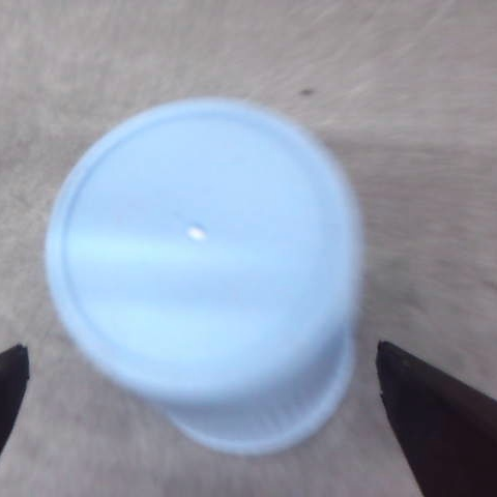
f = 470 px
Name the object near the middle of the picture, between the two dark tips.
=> It looks like a light blue plastic cup turned upside down.
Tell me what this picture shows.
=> A blurry view from above shows a light blue, round plastic item, likely an upside-down cup, on a greyish surface between two dark gripper fingers.
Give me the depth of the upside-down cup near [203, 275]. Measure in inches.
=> 3.1 inches
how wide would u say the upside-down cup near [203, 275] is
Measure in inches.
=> 2.2 inches
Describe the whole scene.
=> A light blue plastic cup appears to sit upside down on a mottled grey-brown surface, with its round base facing the camera. The dark tips of a gripper come in from the lower left and lower right edges. The image is somewhat blurred, and there is a small dark speck on the surface above the cup.
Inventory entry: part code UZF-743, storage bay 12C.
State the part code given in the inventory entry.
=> UZF-743
